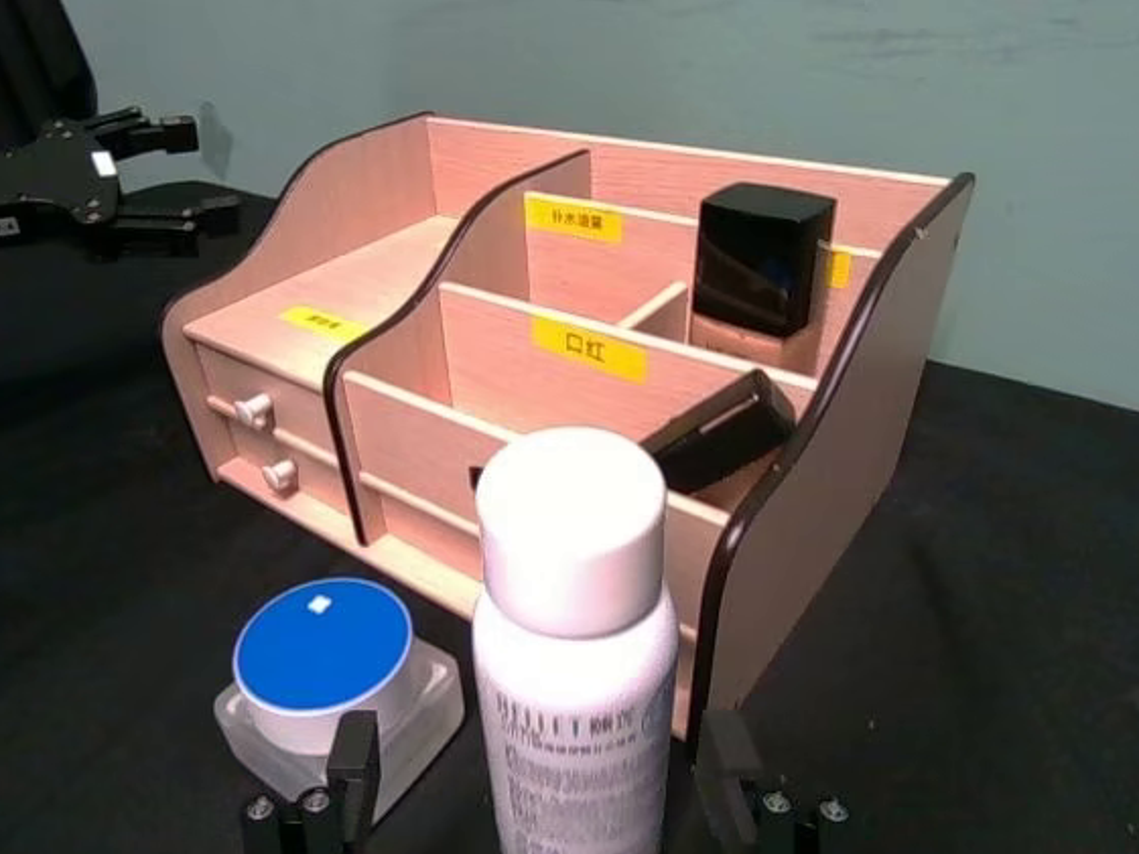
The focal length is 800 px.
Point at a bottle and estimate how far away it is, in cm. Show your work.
Pixel: (573, 646)
Opposite edges: (476, 666), (675, 666)
Apparent size = 675 - 476 = 199 px
Real size ≈ 4.0 cm
Depth = focal length · real size / apparent size = 800 · 4.0 / 199 = 16.1 cm
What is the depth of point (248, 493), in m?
0.393
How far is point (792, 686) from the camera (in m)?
0.279
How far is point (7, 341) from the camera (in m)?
0.562
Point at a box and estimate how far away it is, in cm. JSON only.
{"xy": [833, 461], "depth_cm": 26.0}
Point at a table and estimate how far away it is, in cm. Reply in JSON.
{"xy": [59, 607], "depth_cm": 33.8}
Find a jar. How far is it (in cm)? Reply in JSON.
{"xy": [327, 658], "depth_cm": 23.4}
